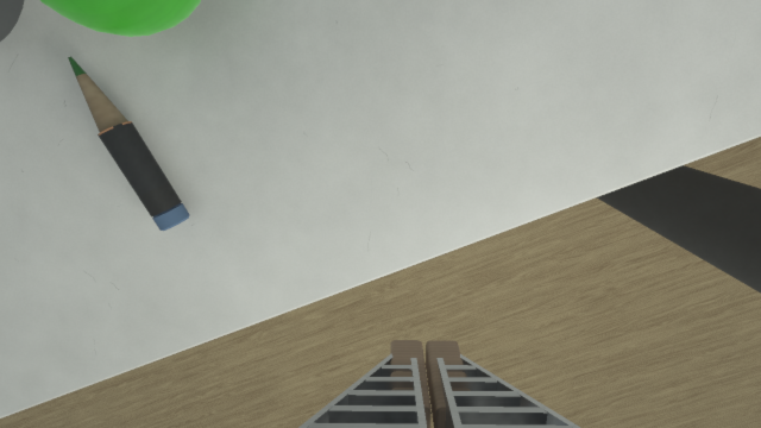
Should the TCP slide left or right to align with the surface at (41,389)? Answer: left
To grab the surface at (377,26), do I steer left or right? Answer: left
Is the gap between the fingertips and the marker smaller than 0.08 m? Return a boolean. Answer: False
